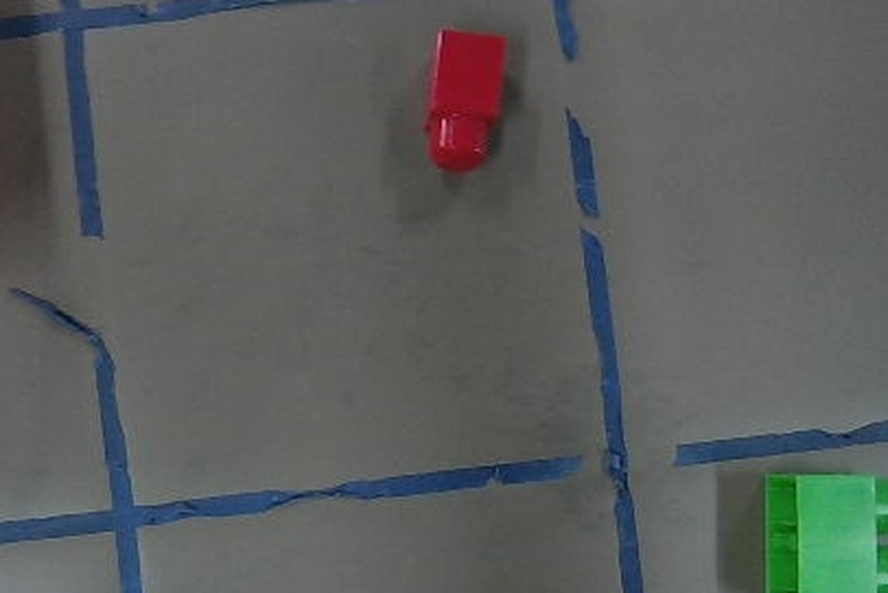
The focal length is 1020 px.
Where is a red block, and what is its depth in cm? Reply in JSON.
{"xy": [464, 92], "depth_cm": 45.7}
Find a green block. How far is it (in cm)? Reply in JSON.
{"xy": [832, 543], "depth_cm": 45.9}
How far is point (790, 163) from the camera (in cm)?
49.5
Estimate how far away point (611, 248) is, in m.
0.491
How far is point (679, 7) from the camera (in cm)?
49.5
